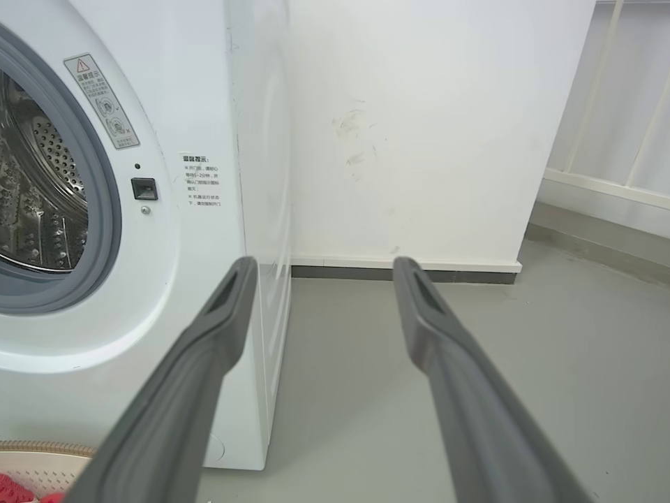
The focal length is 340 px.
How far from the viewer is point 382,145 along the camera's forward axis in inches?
35.21

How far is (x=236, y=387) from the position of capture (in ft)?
1.442

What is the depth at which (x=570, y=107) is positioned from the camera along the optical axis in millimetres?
1318

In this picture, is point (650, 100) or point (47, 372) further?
point (650, 100)

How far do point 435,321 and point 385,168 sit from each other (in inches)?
34.37

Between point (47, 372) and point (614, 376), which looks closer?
point (47, 372)

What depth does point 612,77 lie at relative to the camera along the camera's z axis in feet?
4.038

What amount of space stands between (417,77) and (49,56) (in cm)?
74.4

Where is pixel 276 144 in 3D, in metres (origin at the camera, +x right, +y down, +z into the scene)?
(-0.092, -0.169, 0.535)

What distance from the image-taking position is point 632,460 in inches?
23.29

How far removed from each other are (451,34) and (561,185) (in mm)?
1018

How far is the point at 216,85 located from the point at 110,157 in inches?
5.29

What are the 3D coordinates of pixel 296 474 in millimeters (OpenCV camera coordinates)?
(-62, 364, 558)

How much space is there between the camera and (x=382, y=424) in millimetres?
644

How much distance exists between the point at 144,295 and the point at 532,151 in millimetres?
934

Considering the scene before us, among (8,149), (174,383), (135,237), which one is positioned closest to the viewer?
(174,383)

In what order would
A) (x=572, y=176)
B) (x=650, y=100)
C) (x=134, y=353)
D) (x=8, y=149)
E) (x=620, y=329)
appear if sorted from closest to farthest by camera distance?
(x=134, y=353), (x=8, y=149), (x=620, y=329), (x=650, y=100), (x=572, y=176)

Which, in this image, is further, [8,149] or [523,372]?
[523,372]

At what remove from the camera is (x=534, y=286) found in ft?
3.509

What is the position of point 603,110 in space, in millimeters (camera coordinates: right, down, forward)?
(999, -526, 1282)

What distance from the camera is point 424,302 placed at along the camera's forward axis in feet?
0.312

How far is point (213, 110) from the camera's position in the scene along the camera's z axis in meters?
0.280
